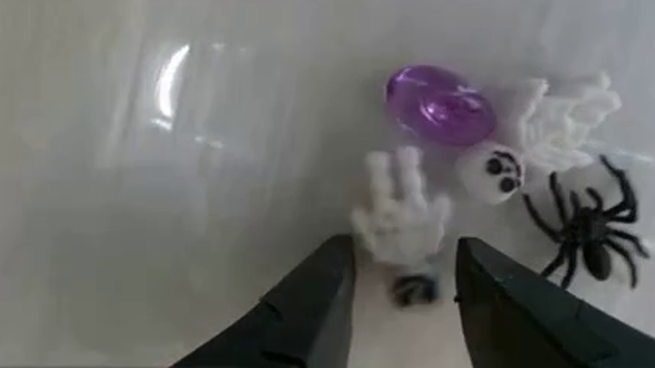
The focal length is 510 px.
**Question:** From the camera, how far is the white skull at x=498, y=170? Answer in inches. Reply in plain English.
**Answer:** The estimated depth of the white skull at x=498, y=170 from the camera is 3.8 inches.

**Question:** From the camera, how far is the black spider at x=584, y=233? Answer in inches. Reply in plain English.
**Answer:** The estimated depth of the black spider at x=584, y=233 from the camera is 4.1 inches.

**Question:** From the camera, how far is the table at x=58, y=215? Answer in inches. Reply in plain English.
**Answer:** The estimated depth of the table at x=58, y=215 from the camera is 4.0 inches.

